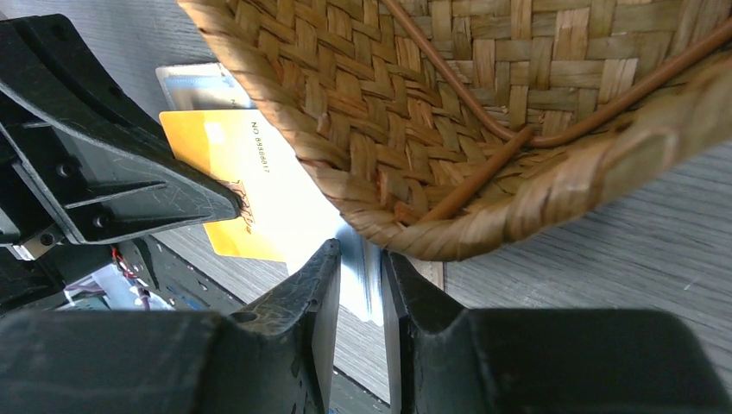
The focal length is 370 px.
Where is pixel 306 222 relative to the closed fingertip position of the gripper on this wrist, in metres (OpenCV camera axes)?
(-0.025, -0.011, 0.018)

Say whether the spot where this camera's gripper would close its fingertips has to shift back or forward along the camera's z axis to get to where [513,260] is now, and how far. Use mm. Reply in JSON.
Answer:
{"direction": "back", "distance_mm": 28}

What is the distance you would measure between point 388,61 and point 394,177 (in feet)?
0.145

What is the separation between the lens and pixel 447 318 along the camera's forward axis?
0.246ft

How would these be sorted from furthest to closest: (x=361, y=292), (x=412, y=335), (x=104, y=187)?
(x=104, y=187) → (x=361, y=292) → (x=412, y=335)

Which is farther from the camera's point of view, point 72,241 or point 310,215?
point 72,241

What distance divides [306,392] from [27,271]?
0.443m

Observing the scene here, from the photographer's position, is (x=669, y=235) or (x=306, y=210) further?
(x=306, y=210)

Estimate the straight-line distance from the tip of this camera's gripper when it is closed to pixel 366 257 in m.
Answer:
0.008

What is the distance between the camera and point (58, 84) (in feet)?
0.530

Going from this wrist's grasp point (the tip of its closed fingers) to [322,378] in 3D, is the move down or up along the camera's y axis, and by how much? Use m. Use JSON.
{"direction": "down", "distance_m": 0.026}

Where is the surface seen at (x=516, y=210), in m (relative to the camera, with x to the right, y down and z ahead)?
(0.017, 0.000, 0.042)

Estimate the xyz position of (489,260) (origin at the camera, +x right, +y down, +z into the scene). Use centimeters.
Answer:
(4.2, 1.8, 12.7)

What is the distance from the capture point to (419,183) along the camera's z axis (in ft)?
0.227

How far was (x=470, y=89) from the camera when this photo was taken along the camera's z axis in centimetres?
10.1

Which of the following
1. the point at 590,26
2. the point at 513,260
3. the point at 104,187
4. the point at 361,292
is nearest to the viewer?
the point at 590,26

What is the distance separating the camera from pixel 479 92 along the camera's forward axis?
10.0cm

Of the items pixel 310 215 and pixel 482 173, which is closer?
pixel 482 173

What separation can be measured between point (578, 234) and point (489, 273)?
0.034 metres

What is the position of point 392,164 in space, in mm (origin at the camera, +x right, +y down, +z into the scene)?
(5, -9, 72)

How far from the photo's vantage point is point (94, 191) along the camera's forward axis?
0.182m

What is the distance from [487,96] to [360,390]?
202mm

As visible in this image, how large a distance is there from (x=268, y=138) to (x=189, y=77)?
5.8cm

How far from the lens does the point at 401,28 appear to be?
10.3cm

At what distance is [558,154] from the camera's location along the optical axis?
0.274 ft

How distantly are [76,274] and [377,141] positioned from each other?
467 millimetres

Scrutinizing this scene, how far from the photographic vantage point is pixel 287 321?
7.2 centimetres
